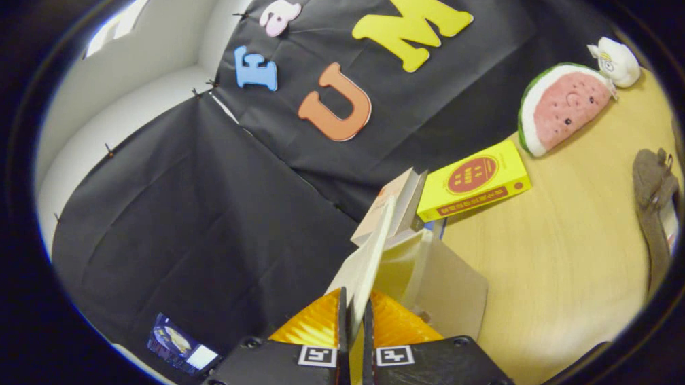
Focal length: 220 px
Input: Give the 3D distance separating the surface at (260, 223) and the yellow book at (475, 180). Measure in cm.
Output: ~89.6 cm
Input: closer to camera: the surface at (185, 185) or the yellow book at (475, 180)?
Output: The yellow book at (475, 180)
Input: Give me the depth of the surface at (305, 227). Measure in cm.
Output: ~103.1 cm
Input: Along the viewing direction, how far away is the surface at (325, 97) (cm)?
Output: ~83.5 cm
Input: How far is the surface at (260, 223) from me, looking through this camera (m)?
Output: ~0.970 m
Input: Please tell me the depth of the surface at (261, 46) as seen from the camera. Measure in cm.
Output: ~76.2 cm
